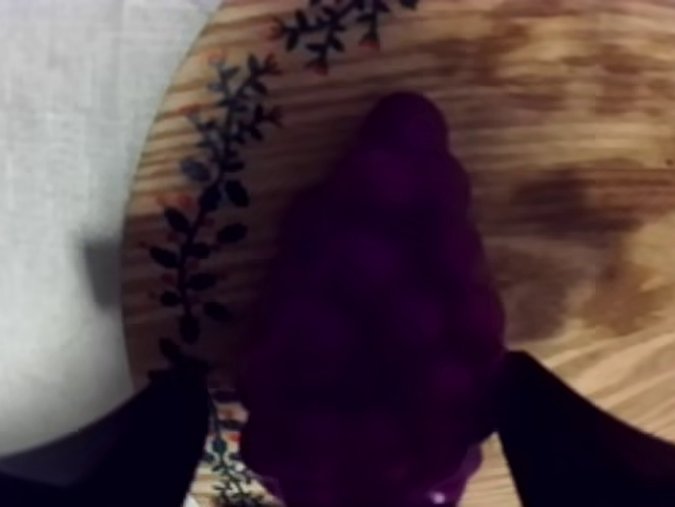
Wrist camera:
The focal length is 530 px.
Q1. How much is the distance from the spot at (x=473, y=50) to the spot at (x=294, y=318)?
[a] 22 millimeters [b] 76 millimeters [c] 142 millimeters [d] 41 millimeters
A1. [b]

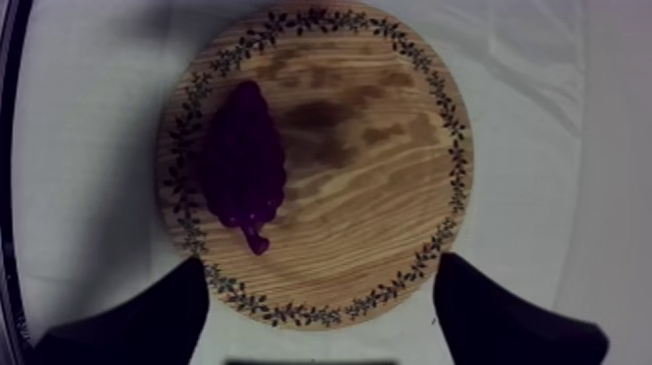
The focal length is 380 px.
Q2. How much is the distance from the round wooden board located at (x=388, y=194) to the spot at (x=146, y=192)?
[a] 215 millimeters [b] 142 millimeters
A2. [a]

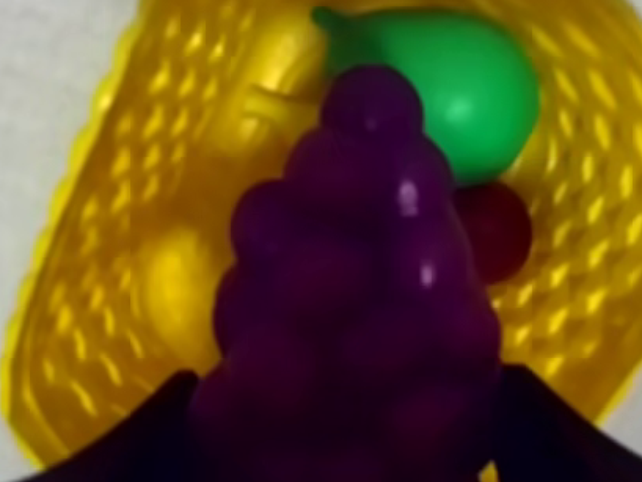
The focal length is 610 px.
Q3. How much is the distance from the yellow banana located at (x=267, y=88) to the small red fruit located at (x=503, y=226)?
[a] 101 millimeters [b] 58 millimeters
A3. [a]

